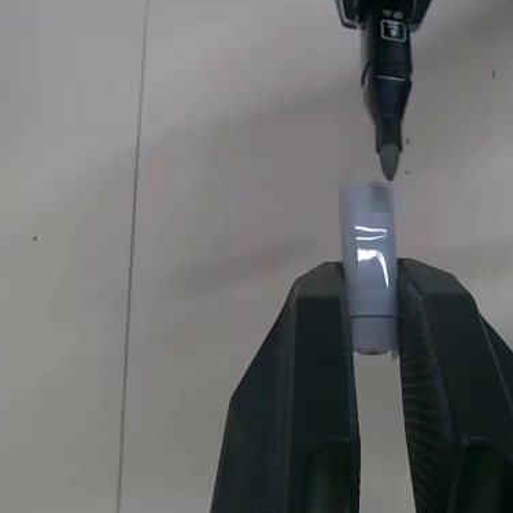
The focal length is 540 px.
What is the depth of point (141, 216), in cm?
26.6
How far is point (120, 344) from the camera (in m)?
0.23
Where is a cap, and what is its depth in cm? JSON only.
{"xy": [372, 254], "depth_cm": 9.4}
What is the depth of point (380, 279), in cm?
9.2
